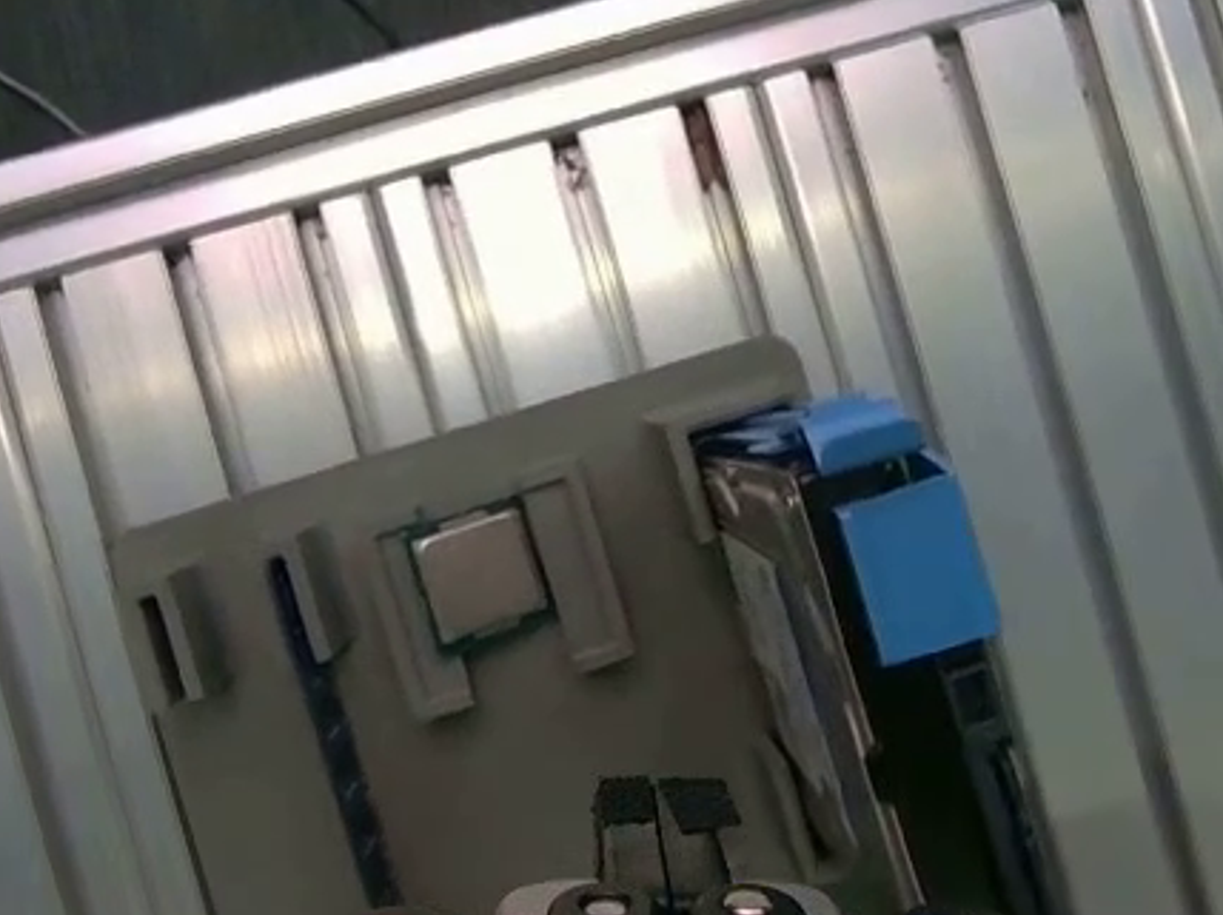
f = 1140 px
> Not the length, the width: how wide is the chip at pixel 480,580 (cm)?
3.2 centimetres
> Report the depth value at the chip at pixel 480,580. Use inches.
12.5 inches
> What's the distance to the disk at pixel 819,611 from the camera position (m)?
0.190 metres
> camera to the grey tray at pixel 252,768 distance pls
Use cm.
32.5 centimetres
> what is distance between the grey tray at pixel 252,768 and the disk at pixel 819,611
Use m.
0.204 metres
